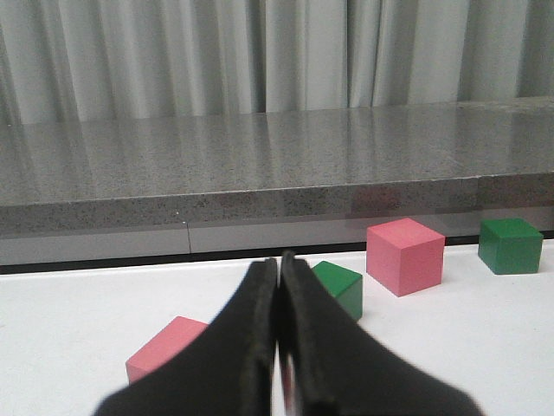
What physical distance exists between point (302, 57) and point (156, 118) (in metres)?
0.426

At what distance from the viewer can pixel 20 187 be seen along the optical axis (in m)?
0.596

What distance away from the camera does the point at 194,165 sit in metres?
0.658

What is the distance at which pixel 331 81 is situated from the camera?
113.2 cm

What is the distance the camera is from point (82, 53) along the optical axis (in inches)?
43.20

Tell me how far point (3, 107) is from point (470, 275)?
120.4 centimetres

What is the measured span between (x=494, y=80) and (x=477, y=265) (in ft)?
2.784

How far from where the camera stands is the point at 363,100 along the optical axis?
3.777 feet

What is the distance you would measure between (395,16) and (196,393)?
1.172 m

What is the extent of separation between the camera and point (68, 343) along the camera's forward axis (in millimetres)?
424

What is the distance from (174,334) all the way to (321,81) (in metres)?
0.919

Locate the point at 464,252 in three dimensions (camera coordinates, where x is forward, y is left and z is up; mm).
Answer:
(551, -241, -82)

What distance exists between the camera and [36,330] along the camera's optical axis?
446mm

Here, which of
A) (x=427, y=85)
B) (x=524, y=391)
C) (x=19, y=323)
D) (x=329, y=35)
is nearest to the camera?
(x=524, y=391)

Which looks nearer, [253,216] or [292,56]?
[253,216]

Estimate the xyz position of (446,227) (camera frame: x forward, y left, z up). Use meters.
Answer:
(0.565, -0.223, -0.051)

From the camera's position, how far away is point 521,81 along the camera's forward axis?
3.846ft

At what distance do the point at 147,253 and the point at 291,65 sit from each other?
743mm

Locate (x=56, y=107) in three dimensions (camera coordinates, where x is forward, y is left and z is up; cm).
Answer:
(116.5, 60.2, 22.2)

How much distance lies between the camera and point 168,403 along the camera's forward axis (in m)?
0.058

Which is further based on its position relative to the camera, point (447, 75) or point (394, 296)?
point (447, 75)

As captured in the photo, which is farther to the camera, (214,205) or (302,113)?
(302,113)

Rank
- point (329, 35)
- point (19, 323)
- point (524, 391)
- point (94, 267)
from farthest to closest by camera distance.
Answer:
1. point (329, 35)
2. point (94, 267)
3. point (19, 323)
4. point (524, 391)
